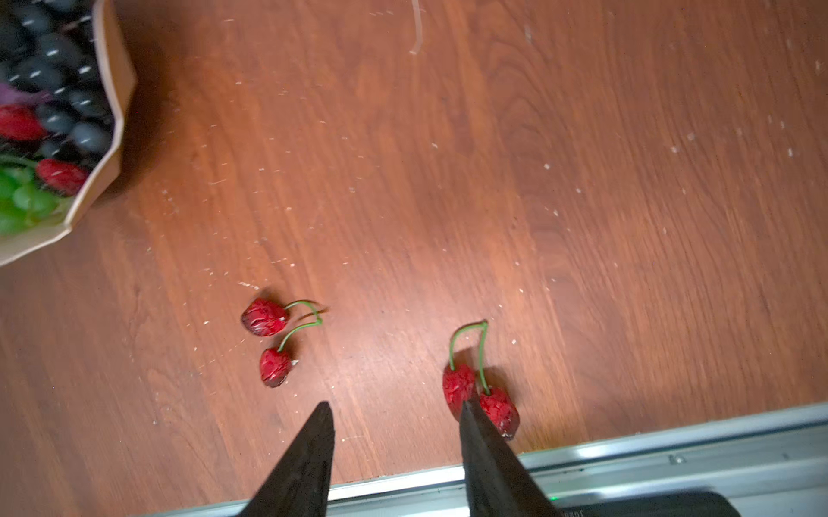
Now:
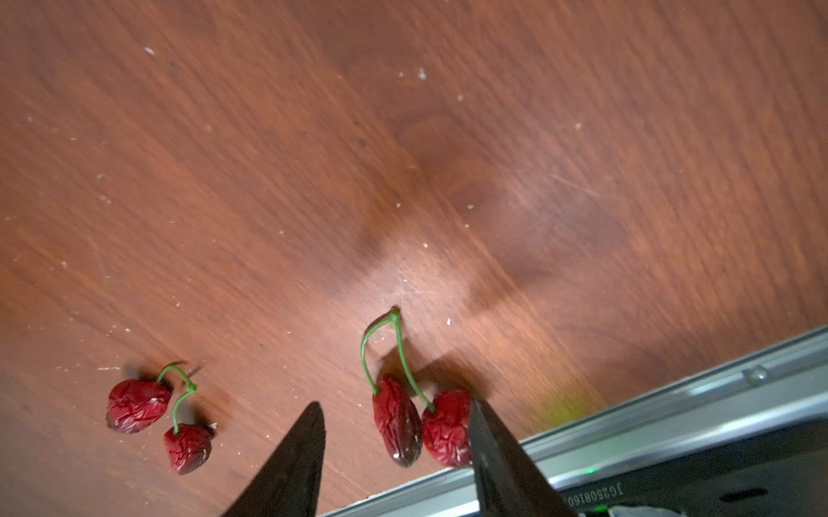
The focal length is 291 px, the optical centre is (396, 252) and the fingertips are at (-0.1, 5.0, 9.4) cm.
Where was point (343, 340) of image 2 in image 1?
[441, 329]
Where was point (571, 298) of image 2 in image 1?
[588, 353]
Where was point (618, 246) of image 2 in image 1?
[619, 331]
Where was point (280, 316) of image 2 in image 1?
[410, 297]
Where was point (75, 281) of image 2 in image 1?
[285, 221]
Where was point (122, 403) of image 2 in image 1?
[263, 310]
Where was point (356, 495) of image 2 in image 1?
[369, 471]
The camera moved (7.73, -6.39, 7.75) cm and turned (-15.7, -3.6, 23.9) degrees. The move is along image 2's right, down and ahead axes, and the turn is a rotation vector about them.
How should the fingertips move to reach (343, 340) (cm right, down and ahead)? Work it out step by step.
Match in image 1: (441, 329)
Lens distortion: small
Without the rotation = (441, 329) rotated by (15.7, 3.6, -23.9) degrees = (469, 222)
Parallax in x = 469 - 343 = 126 px
Pixels from centre = 469 - 396 = 73 px
Depth = (focal length × move right - pixels from centre × move ahead) / parallax = (291 × 7.73 - 73 × 7.75) / 126 = (2249.43 - 565.75) / 126 = 1683.68 / 126 = 13.4 cm
Right of the camera ≈ -2.4 cm
Down from the camera ≈ 3.8 cm
Offset = (right, down, depth) - fingertips = (-2.4, 3.8, 13.4) - (-0.1, 5.0, 9.4) = (-2.3, -1.2, 4.0) cm
If I closed now, would that point be between the fingertips? no
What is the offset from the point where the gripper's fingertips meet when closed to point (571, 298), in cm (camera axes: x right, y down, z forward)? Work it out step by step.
Match in image 1: (588, 353)
Lens distortion: small
Without the rotation = (588, 353) rotated by (15.7, 3.6, -23.9) degrees = (620, 183)
Parallax in y = 183 - 298 = -115 px
Pixels from centre = 183 - 252 = -69 px
Depth = (focal length × move down - pixels from centre × move ahead) / parallax = (291 × (-6.39) - (-69) × 7.75) / (-115) = (-1859.49 - (-534.75)) / (-115) = -1324.74 / (-115) = 11.5 cm
Right of the camera = (x - centre x) × depth / focal length = (571 - 396) × 11.5 / 291 = 6.9 cm
Down from the camera = (y - centre y) × depth / focal length = (298 - 252) × 11.5 / 291 = 1.8 cm
Offset = (right, down, depth) - fingertips = (6.9, 1.8, 11.5) - (-0.1, 5.0, 9.4) = (7.0, -3.2, 2.1) cm
If I closed now, would that point be between the fingertips? no
